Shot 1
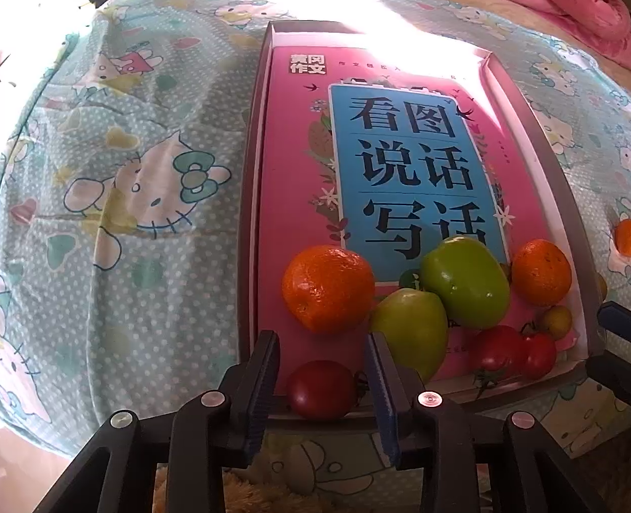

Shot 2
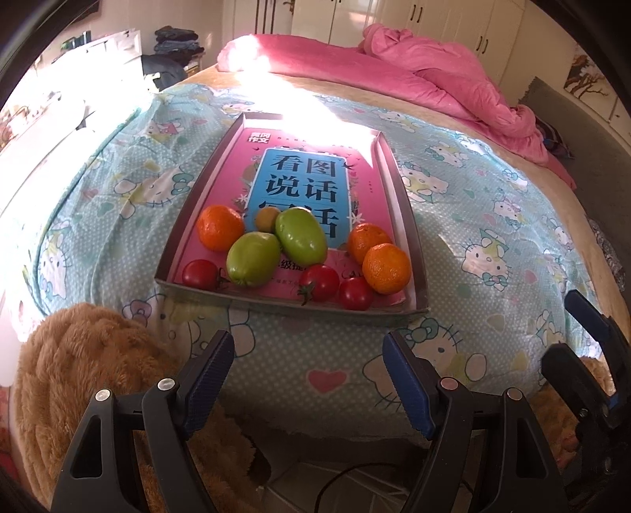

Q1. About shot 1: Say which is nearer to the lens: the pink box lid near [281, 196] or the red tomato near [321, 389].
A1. The red tomato

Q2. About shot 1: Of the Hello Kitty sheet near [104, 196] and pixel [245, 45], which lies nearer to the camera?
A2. The Hello Kitty sheet near [104, 196]

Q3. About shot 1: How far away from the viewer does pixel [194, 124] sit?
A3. 19.6 cm

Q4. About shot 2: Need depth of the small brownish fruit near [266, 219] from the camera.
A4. 21.1 cm

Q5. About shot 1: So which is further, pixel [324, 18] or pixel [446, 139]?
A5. Pixel [324, 18]

